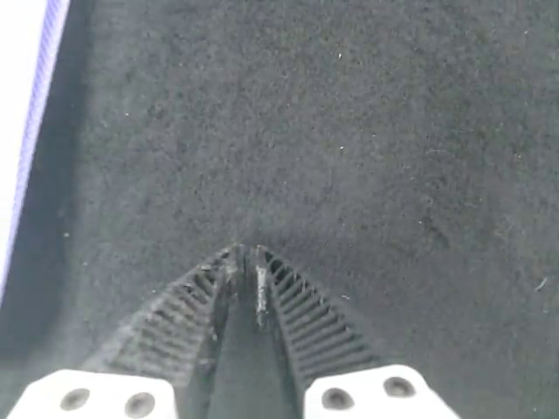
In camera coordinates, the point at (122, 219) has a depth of 136 mm.
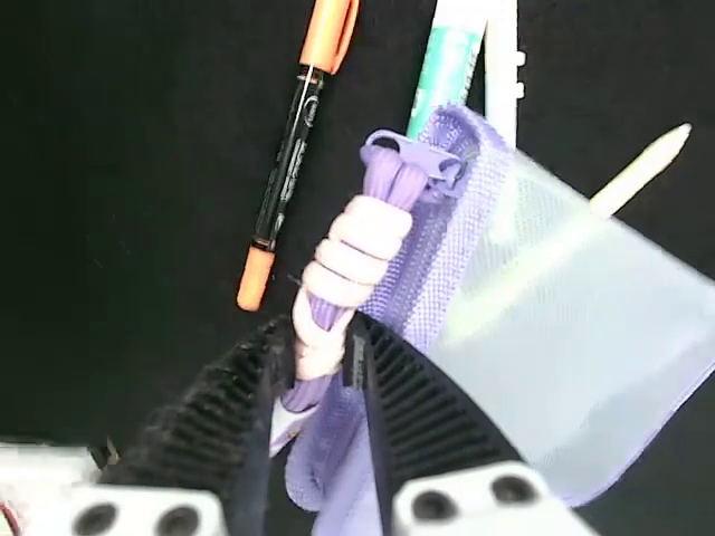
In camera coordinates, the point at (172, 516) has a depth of 74 mm.
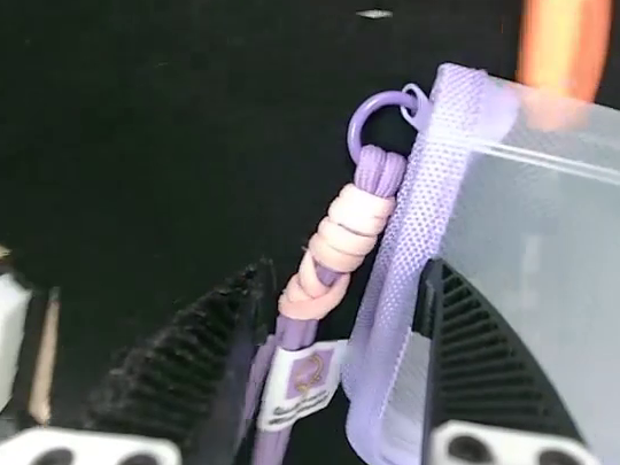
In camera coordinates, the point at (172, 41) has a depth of 134 mm.
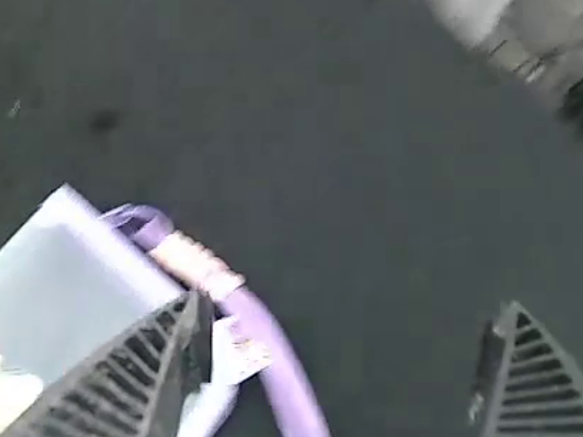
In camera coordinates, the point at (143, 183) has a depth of 332 mm.
